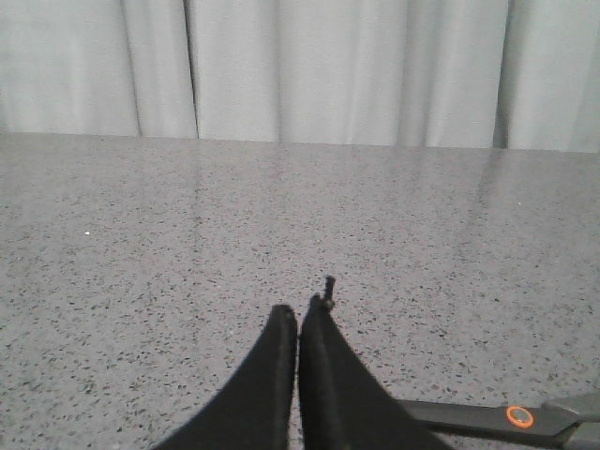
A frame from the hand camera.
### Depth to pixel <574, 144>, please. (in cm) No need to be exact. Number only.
63

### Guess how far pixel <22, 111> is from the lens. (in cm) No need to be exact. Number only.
56

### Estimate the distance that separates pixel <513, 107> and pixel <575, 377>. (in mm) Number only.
459

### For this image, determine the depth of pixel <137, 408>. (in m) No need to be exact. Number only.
0.20

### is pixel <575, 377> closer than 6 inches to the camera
No.

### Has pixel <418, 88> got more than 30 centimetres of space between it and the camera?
Yes.

